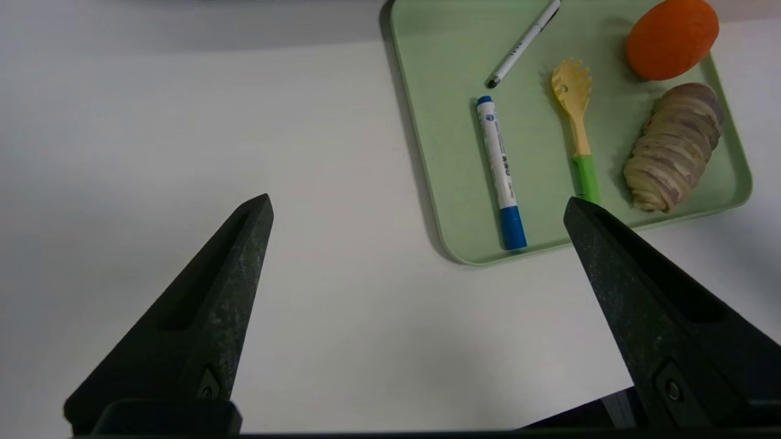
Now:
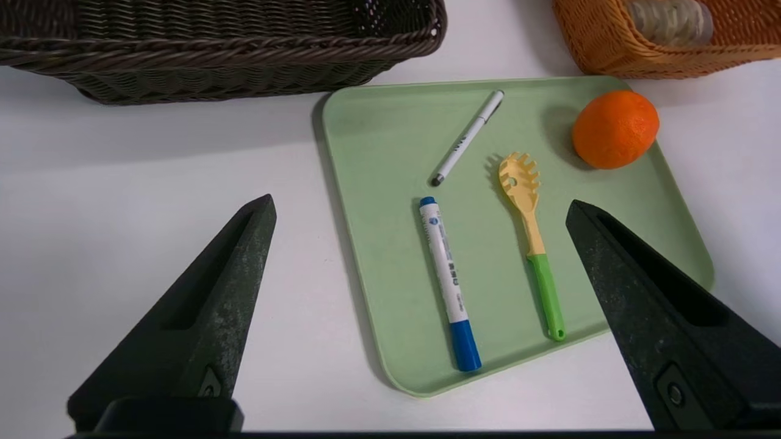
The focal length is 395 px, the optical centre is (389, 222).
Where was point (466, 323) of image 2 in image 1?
[515, 208]
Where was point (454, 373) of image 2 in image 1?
[502, 252]
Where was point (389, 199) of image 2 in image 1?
[450, 97]
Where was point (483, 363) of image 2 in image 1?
[529, 244]
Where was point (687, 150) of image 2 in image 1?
[744, 65]
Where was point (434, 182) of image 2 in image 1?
[491, 83]
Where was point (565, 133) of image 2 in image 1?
[620, 42]
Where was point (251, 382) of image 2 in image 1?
[333, 243]
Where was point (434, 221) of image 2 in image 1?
[491, 117]
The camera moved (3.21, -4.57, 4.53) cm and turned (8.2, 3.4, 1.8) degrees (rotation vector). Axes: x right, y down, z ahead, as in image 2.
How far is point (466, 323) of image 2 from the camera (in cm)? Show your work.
In image 1: (515, 208)
Lens distortion: small
With the camera's turn undone = (515, 208) rotated by (-8.2, -3.4, -1.8) degrees = (490, 261)
Parallax in y = 261 - 323 = -62 px
Pixels from centre = 261 - 222 = 39 px
Depth = (focal length * move down - pixels from centre * move ahead) / parallax = (395 * (-4.57) - 39 * 4.53) / (-62) = (-1805.15 - 176.67) / (-62) = -1981.82 / (-62) = 32.0 cm
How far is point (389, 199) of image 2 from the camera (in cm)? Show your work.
In image 1: (450, 97)
Lens distortion: small
With the camera's turn undone = (450, 97) rotated by (-8.2, -3.4, -1.8) degrees = (422, 156)
Parallax in y = 156 - 199 = -43 px
Pixels from centre = 156 - 222 = -66 px
Depth = (focal length * move down - pixels from centre * move ahead) / parallax = (395 * (-4.57) - (-66) * 4.53) / (-43) = (-1805.15 - (-298.98)) / (-43) = -1506.17 / (-43) = 35.0 cm
